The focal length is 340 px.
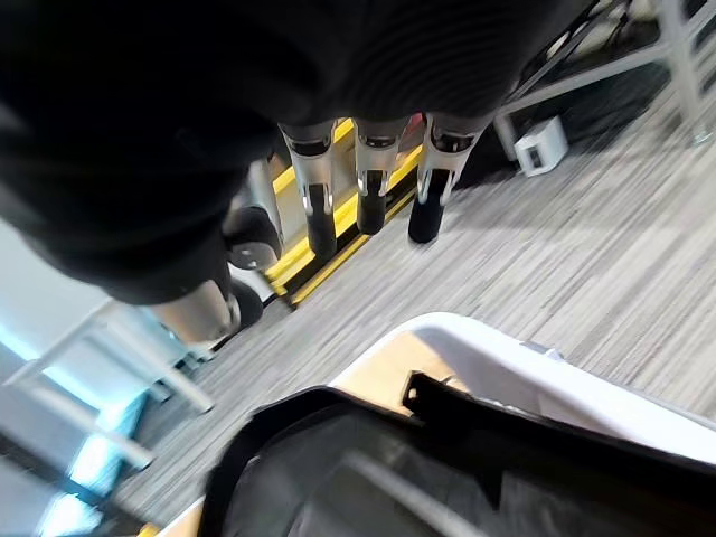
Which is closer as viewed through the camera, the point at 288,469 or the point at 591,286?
the point at 288,469

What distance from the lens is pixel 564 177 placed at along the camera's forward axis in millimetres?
1214

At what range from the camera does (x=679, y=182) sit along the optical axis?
85.4 centimetres

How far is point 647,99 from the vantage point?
1.234 m

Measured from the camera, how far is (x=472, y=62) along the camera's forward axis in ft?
0.207

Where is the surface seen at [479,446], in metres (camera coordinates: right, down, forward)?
(0.064, 0.080, 0.162)

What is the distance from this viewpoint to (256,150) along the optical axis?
64mm

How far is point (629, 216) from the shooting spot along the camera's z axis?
0.884m

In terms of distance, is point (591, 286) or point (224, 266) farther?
point (591, 286)

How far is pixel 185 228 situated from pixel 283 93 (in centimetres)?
3.2

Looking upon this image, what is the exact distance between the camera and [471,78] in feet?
0.219

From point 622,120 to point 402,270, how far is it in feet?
3.255

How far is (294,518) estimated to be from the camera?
193mm

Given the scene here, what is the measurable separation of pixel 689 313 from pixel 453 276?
2.118ft

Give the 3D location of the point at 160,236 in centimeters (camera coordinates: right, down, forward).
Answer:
(-3.6, -0.9, 6.6)

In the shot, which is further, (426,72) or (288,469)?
(288,469)

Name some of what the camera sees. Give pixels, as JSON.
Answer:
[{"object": "housing", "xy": [368, 471]}]

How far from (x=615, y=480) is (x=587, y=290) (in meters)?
0.829
